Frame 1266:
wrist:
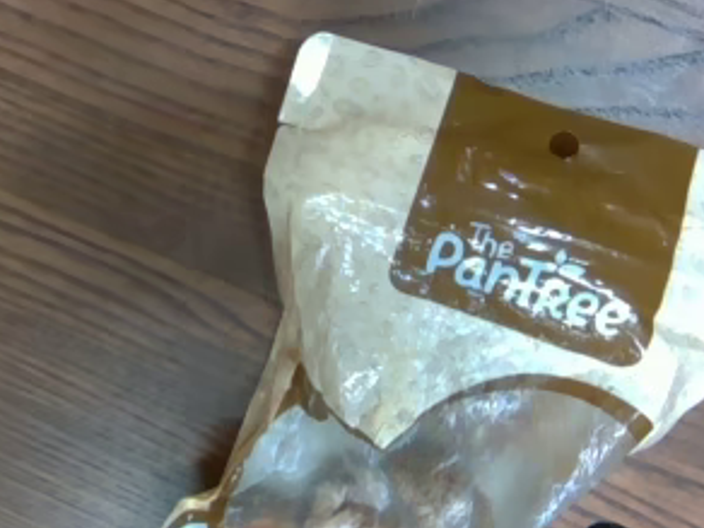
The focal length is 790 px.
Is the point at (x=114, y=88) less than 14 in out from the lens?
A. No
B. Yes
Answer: B.
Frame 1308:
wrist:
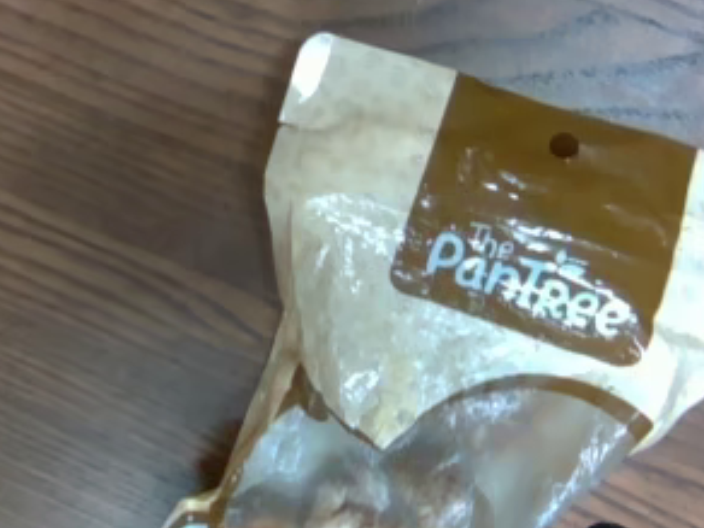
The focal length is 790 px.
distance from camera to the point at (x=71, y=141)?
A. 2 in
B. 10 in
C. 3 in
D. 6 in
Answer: B.
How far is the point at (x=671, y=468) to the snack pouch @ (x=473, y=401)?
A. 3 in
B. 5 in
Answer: A.
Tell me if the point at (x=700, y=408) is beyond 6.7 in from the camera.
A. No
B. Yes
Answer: B.
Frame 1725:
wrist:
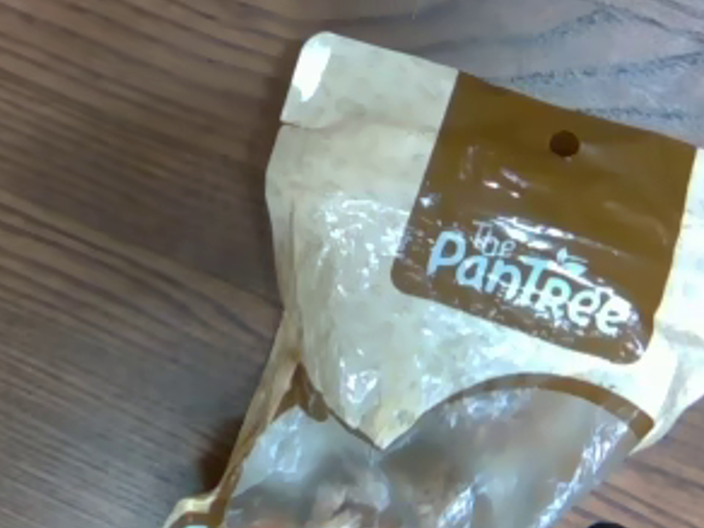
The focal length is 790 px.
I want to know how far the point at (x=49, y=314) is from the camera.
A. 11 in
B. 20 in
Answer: A.
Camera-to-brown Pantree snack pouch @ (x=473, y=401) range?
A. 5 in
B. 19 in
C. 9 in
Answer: C.
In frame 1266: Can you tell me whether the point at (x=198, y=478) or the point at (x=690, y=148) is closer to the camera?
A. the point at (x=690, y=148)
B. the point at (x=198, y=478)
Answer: A.
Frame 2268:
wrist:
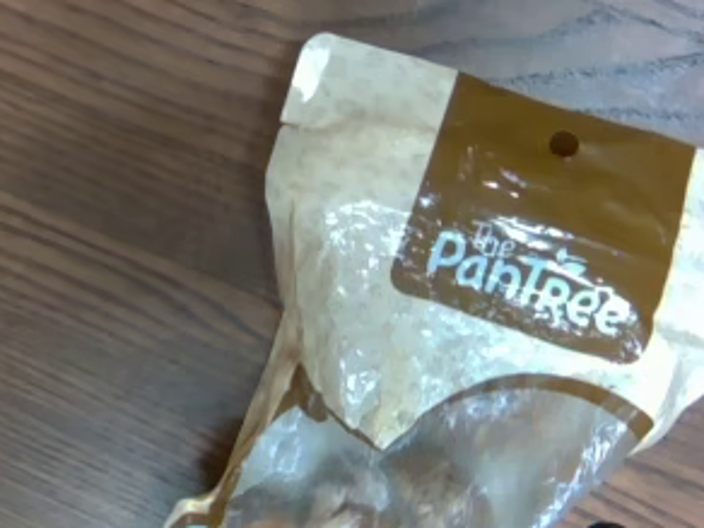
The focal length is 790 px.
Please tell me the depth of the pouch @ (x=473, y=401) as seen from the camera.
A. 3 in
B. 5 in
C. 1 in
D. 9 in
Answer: D.
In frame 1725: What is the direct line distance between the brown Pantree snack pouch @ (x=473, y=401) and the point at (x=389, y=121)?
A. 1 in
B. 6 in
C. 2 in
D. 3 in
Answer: D.
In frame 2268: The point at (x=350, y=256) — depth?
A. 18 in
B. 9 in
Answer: B.
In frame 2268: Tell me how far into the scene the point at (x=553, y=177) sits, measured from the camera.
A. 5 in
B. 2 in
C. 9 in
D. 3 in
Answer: C.
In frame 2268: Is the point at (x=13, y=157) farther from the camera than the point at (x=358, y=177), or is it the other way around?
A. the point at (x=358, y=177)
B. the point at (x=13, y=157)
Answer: B.
